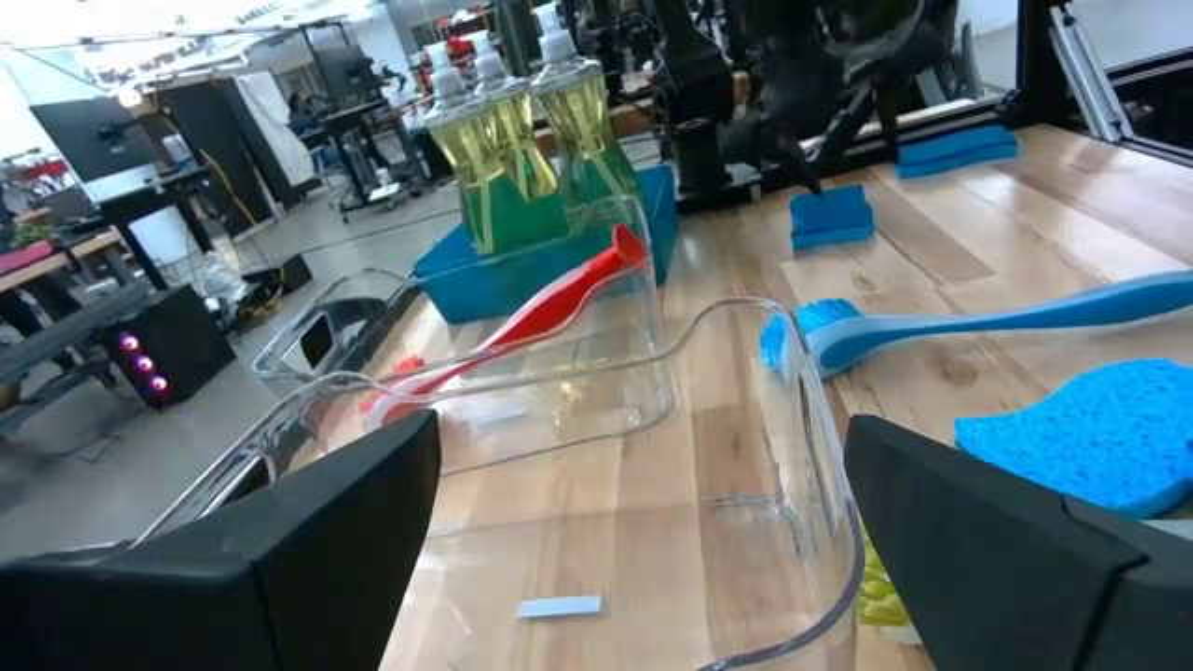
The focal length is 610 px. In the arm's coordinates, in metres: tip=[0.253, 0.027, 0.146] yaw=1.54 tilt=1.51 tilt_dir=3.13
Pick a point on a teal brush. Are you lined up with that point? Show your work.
Teal brush: pixel (847, 334)
Where the gripper would land if lowered straight down: below the image
Error right in the image ≈ 0.111 m
Error up in the image ≈ 0.249 m
Image right, in the arm's axes = (cos(yaw), sin(yaw)) = (cos(1.54), sin(1.54)) = (0.031, 1.000)
Image up, in the arm's axes = (-sin(yaw), cos(yaw)) = (-1.000, 0.031)
Move = error right × image right + error up × image up = 0.111 × (0.031, 1.000) + 0.249 × (-1.000, 0.031) = (-0.246, 0.119) m
Goal = tip + move = (0.253, 0.027) + (-0.246, 0.119) = (0.007, 0.146) m
Distance to move = √((-0.246)² + 0.119²) = 0.273 m
Lined up (within 0.02 m)? 0.273 ≥ 0.02, so no
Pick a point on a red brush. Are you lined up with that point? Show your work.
Red brush: pixel (552, 308)
Where the gripper would land if lowered straight down: below the image
Error right in the image ≈ -0.057 m
Error up in the image ≈ 0.248 m
Image right, in the arm's axes = (cos(yaw), sin(yaw)) = (cos(1.54), sin(1.54)) = (0.031, 1.000)
Image up, in the arm's axes = (-sin(yaw), cos(yaw)) = (-1.000, 0.031)
Move = error right × image right + error up × image up = -0.057 × (0.031, 1.000) + 0.248 × (-1.000, 0.031) = (-0.250, -0.049) m
Goal = tip + move = (0.253, 0.027) + (-0.250, -0.049) = (0.003, -0.022) m
Distance to move = √((-0.250)² + (-0.049)²) = 0.255 m
Lined up (within 0.02 m)? 0.255 ≥ 0.02, so no
